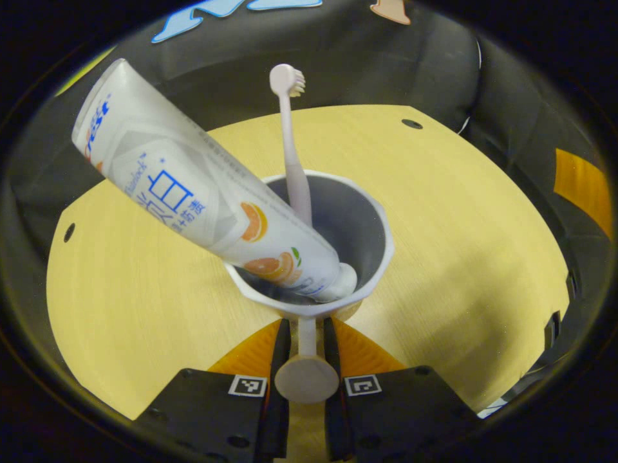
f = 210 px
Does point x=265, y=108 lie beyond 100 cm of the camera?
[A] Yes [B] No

B

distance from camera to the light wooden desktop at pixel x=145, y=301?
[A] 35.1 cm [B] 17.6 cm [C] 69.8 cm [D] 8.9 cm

B

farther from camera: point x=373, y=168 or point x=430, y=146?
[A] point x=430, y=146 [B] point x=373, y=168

A

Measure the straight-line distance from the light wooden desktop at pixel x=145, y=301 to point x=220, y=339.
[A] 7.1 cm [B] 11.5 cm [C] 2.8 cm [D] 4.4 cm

B

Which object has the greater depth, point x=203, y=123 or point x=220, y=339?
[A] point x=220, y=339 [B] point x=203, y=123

B

